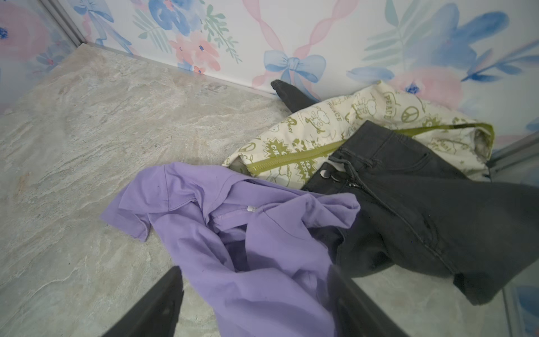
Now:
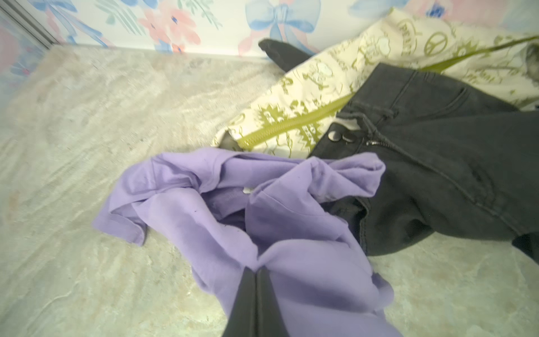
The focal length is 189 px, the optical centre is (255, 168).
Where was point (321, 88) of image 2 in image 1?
[318, 131]
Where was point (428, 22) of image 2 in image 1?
[405, 97]
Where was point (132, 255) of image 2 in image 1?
[133, 250]
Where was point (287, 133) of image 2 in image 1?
[288, 165]
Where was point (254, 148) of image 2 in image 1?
[260, 174]
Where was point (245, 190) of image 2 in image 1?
[249, 209]
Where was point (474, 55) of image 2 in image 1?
[437, 129]
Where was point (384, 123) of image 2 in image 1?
[364, 170]
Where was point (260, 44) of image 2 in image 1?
[272, 83]
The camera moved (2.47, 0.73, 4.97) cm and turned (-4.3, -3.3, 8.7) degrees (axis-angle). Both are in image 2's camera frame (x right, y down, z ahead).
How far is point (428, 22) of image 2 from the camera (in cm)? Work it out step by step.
Match in image 1: (405, 97)
Lens distortion: small, but non-square pixels can throw off triangulation
Estimated depth ≈ 28.4 cm
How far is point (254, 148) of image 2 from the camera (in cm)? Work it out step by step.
Match in image 1: (260, 174)
Lens distortion: small
Without the rotation = (260, 174) rotated by (4.3, 3.3, -8.7) degrees = (271, 158)
Parallax in x = 271 − 254 = 17 px
Pixels from centre = 271 − 255 = 16 px
Depth = (focal length × move right − pixels from centre × move ahead) ÷ parallax = (189 × 2.47 − 16 × 4.97) ÷ 17 = (466.83 − 79.52) ÷ 17 = 387.31 ÷ 17 = 22.8 cm
